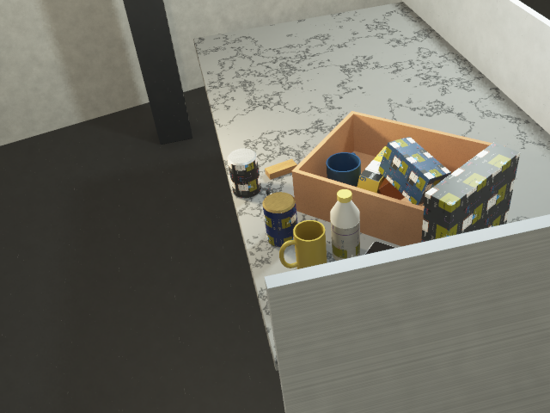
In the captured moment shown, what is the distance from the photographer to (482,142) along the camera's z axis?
1.401m

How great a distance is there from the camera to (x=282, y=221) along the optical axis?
4.294 ft

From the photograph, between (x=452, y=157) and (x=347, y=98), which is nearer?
(x=452, y=157)

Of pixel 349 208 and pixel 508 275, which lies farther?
pixel 349 208

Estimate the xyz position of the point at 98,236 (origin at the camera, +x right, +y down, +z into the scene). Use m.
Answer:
(-0.824, 0.138, 2.772)

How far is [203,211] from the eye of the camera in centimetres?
284.1

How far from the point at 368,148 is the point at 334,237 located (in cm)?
41.5

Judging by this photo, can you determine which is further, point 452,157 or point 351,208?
point 452,157

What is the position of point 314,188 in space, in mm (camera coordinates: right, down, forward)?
(93, -43, 1375)

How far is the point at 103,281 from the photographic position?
2532mm

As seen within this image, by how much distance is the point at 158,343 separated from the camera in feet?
7.361

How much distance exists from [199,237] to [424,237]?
1729 millimetres

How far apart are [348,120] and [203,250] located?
4.142 feet

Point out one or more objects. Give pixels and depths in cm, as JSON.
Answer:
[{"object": "mug", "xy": [307, 249], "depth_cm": 121.8}, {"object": "bottle", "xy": [345, 227], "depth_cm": 123.8}, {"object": "can", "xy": [279, 218], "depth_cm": 130.2}, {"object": "block", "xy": [280, 169], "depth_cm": 157.2}]

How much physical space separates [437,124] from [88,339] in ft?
4.988

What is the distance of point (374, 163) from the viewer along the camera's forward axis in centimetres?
138.7

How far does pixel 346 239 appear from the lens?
125.9 centimetres

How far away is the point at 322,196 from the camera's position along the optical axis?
137.8 cm
